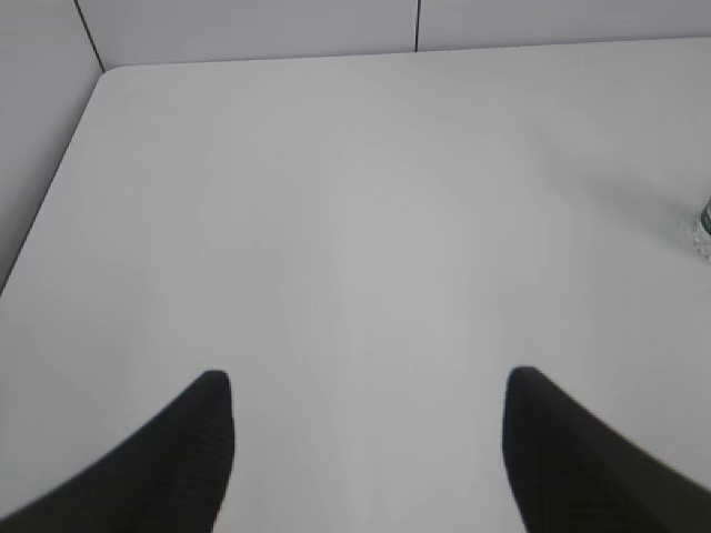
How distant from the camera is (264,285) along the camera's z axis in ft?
1.379

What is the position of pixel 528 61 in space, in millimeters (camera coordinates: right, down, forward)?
(196, -213, 626)

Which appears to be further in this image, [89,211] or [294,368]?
[89,211]

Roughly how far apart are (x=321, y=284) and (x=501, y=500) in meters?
0.191

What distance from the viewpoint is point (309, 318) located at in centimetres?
39.8

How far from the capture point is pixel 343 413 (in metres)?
0.348

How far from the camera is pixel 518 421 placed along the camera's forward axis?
10.3 centimetres

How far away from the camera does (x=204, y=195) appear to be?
49.2 cm

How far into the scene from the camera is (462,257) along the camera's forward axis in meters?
0.432

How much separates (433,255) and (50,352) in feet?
0.944

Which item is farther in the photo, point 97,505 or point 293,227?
point 293,227

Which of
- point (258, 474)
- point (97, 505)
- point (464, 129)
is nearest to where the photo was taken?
point (97, 505)

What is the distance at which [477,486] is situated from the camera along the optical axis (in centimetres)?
31.5

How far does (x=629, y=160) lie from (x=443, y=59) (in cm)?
24.4

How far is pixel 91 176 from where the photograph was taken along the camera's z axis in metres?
0.518

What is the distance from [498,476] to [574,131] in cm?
35.3

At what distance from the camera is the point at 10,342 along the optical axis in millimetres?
392

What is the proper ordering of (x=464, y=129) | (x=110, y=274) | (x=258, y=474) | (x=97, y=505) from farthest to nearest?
(x=464, y=129) > (x=110, y=274) > (x=258, y=474) > (x=97, y=505)

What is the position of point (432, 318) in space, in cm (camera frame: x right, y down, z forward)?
(5.6, 5.0, 39.4)

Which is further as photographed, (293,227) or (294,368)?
(293,227)

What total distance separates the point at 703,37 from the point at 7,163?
29.53 inches

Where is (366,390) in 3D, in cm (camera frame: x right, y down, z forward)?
(0.7, 9.3, 35.8)

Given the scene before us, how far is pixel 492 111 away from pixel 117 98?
407mm
